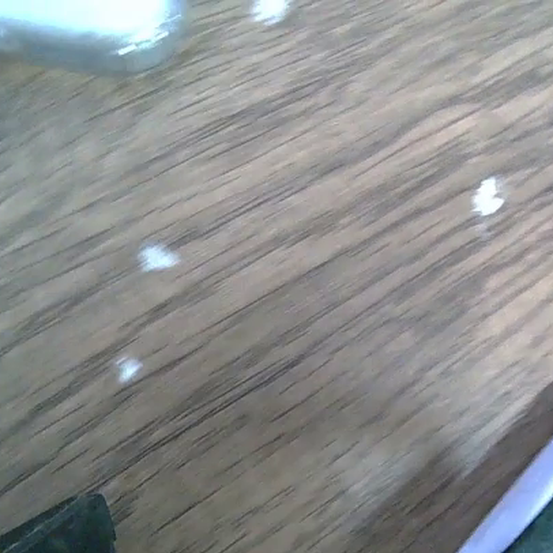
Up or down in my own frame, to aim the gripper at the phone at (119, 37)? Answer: up
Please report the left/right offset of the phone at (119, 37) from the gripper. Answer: 4.7 centimeters left
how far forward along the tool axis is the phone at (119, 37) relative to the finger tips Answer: 4.6 centimeters
